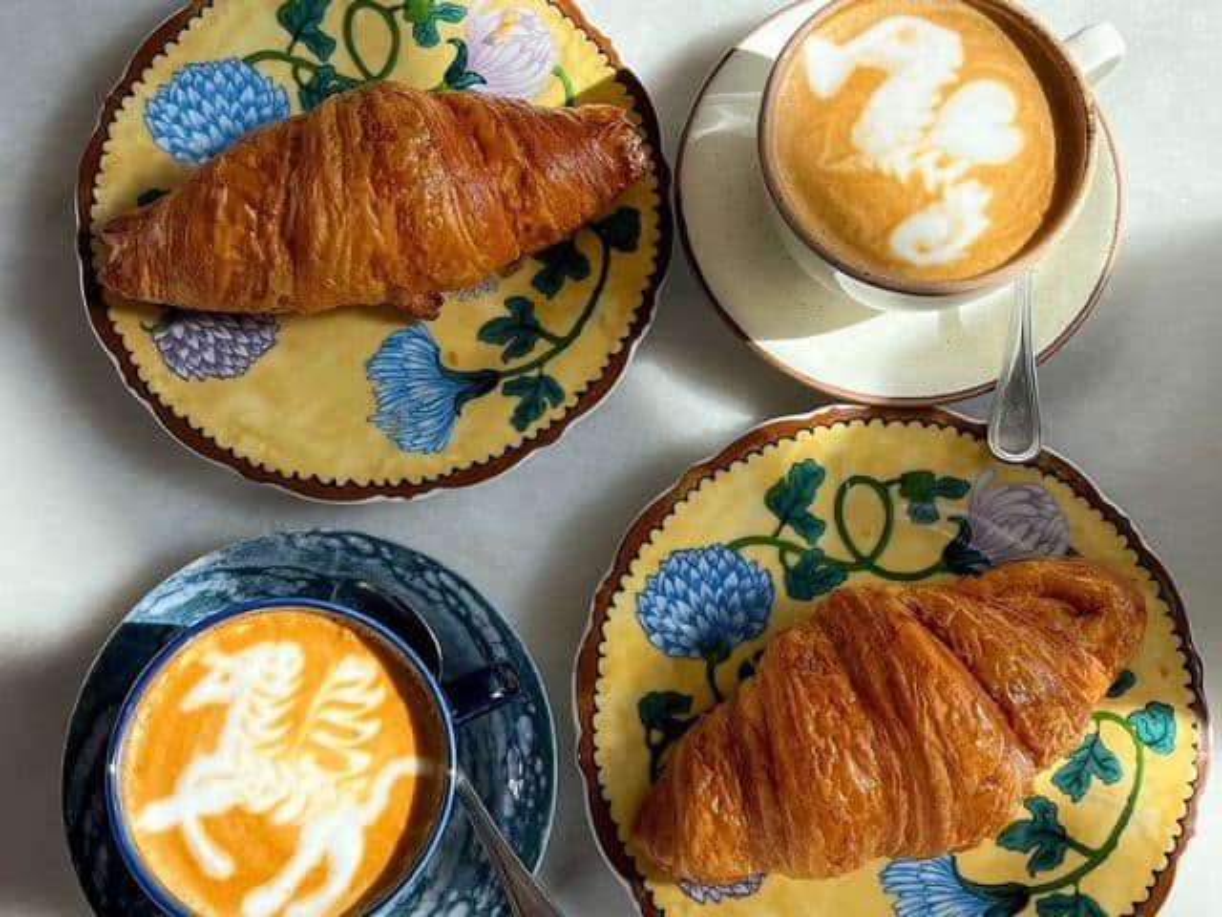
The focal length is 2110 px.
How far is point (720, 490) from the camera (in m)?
0.661
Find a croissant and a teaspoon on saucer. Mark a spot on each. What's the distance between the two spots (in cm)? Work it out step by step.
Croissant: at (375, 201), depth: about 64.4 cm
Teaspoon on saucer: at (1016, 388), depth: about 65.2 cm
Difference in the image plane: about 20.5 cm
Depth difference = 65.2 - 64.4 = 0.8 cm
Straight-line distance = sqrt(difference in the image plane^2 + depth difference^2) = sqrt(20.5^2 + 0.8^2) = 20.5 cm
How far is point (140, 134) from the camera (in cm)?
67.5
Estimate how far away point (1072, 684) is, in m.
0.624
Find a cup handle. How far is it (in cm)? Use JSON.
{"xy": [482, 692], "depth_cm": 62.6}
